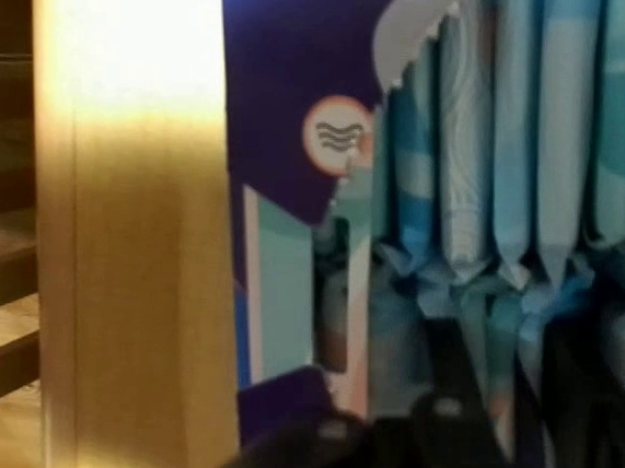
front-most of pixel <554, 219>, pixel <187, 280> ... Pixel <554, 219>
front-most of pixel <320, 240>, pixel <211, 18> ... Pixel <320, 240>
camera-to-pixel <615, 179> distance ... 14.5 centimeters
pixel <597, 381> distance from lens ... 13.6 centimeters
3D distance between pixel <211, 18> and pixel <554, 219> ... 18.6 centimeters
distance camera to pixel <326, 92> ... 14.9 centimeters
